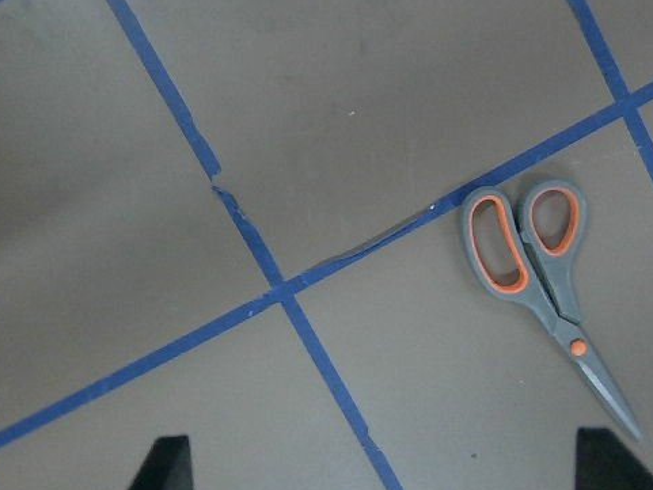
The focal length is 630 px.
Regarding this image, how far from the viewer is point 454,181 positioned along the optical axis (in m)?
0.387

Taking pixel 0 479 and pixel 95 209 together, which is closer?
pixel 95 209

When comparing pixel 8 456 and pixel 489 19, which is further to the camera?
pixel 8 456

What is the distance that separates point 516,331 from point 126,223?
0.254 meters

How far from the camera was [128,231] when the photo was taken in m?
0.390

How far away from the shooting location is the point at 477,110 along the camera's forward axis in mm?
379

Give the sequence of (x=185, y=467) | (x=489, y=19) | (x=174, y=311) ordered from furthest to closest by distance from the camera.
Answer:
(x=174, y=311), (x=489, y=19), (x=185, y=467)

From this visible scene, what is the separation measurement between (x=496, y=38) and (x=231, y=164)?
176 mm

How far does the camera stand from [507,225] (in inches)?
15.16

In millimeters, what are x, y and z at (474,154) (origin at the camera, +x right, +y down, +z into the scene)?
(91, -56, 384)

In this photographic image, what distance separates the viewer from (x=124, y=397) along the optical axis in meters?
0.409

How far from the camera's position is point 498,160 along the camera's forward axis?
0.385m

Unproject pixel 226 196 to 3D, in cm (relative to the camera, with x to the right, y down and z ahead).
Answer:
(-6.2, -3.0, 38.6)

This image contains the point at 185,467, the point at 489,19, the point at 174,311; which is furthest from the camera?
the point at 174,311

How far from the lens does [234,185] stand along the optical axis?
0.385 m

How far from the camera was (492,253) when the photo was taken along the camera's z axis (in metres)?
0.396

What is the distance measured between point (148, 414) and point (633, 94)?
0.363 meters

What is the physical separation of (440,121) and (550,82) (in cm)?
7.0

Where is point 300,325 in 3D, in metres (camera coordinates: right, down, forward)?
(-0.016, 0.051, 0.402)

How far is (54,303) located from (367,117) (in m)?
0.226

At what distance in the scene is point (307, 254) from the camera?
394 mm

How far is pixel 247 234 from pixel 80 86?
0.133 m
